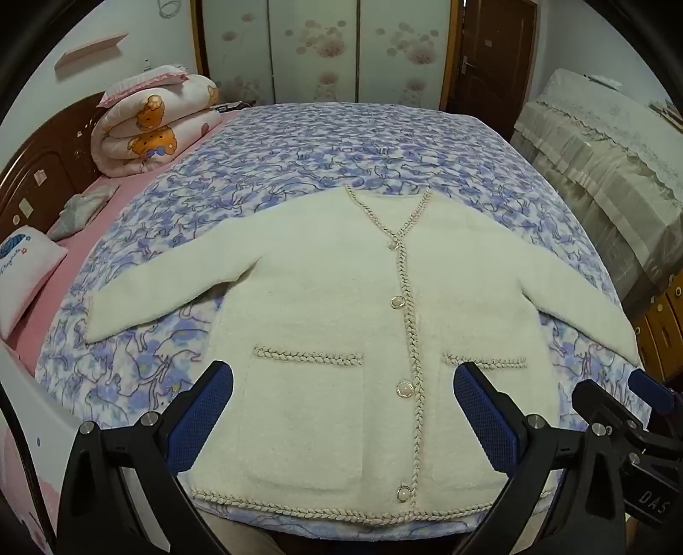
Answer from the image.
Query: what is distance of the surface at x=398, y=469 to the camera
Result: 0.244 m
Query: If I drew a straight line from the surface at x=387, y=157 to the surface at x=541, y=288, how long would it be?
Result: 0.577 m
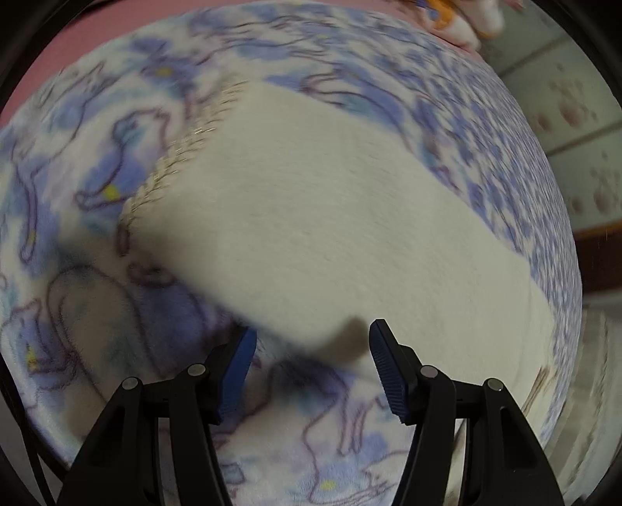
Query: what is distance of the surface at x=401, y=78 to the camera
Result: 0.221 m
Query: If I drew a straight line from the surface at x=289, y=429 to the surface at x=134, y=309, how long would it be?
Result: 0.114 m
